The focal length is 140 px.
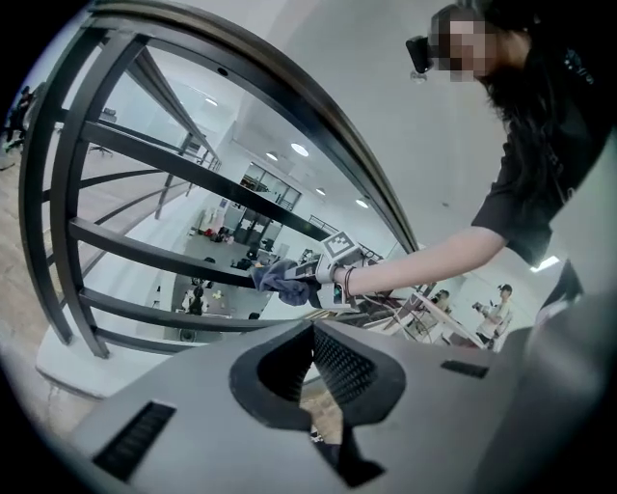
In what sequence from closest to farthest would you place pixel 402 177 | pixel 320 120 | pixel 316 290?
pixel 320 120 → pixel 316 290 → pixel 402 177

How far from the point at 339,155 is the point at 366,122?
3.558 meters

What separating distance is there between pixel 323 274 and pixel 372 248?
22.261ft

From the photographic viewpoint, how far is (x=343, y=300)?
277mm

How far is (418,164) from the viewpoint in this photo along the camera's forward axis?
2.677 m

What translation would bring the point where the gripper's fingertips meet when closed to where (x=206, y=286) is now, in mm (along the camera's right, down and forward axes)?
(-2972, 1058, 3452)

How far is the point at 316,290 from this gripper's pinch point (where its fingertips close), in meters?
0.234

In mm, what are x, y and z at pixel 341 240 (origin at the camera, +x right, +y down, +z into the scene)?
(68, -14, 315)

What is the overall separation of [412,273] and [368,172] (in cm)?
26.5

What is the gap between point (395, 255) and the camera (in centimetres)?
584.0

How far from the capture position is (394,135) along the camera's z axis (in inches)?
95.43

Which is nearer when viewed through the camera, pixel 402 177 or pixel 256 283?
pixel 256 283

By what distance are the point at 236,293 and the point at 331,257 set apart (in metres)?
5.548

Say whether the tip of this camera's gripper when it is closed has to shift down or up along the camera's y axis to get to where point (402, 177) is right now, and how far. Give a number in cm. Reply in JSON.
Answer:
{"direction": "up", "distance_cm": 198.3}

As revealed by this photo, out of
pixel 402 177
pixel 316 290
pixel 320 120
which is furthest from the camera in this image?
pixel 402 177

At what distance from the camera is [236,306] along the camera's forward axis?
432.6 cm

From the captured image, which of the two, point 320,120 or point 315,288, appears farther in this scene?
point 315,288

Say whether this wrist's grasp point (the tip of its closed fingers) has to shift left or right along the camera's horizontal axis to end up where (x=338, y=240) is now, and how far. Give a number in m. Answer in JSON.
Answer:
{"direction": "right", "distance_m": 0.054}

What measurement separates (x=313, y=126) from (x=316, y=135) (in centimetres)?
2.0

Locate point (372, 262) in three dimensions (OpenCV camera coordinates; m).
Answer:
(0.145, 0.037, 0.326)

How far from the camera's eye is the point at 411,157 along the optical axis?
266.7cm

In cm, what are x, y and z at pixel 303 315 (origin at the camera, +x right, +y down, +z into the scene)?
(-18.8, 167.8, 339.4)

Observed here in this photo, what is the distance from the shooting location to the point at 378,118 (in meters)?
2.251

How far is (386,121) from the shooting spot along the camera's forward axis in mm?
2216

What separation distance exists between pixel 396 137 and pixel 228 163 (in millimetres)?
7140

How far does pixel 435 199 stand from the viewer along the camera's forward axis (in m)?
3.142
